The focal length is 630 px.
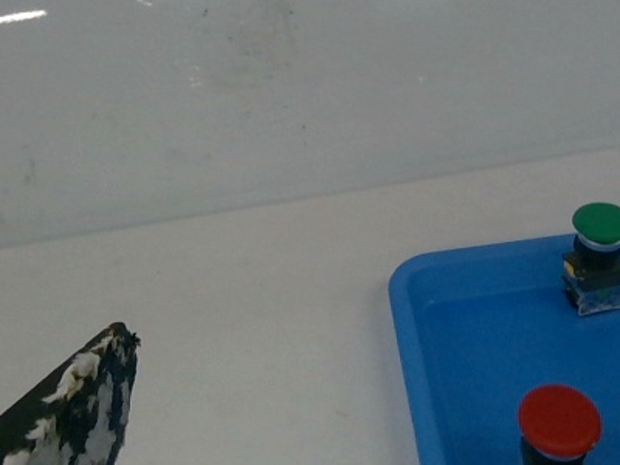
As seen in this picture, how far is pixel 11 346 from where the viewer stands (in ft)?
1.646

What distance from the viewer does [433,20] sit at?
0.565 metres

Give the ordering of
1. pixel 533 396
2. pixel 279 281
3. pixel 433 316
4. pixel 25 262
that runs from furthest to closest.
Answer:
pixel 25 262 > pixel 279 281 > pixel 433 316 > pixel 533 396

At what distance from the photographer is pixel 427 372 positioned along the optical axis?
0.383m

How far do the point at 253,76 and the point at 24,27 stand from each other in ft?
0.682

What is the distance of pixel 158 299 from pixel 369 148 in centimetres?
24.3

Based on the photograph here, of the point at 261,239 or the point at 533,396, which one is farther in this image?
the point at 261,239

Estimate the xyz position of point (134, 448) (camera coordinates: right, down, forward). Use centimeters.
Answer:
(-11.1, 13.7, 41.0)

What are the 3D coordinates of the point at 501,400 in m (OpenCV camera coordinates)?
(0.119, 0.104, 0.387)

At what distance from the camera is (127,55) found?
1.880ft

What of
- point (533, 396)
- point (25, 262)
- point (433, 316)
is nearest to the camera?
point (533, 396)

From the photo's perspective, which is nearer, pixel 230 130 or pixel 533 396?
pixel 533 396

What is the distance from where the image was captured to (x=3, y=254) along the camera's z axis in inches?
23.64

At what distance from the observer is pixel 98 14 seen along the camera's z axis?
0.560 metres

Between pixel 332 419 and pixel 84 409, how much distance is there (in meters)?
0.334

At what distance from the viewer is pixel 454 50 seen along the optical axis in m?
0.575

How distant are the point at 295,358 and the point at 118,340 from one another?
35.7 cm

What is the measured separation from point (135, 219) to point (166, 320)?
16.4 cm

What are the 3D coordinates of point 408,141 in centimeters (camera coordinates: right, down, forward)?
(9.7, -8.9, 60.5)

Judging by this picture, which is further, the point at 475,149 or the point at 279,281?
the point at 475,149

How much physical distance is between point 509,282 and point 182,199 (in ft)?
1.069

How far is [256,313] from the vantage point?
1.597ft

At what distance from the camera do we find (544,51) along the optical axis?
57.7 cm
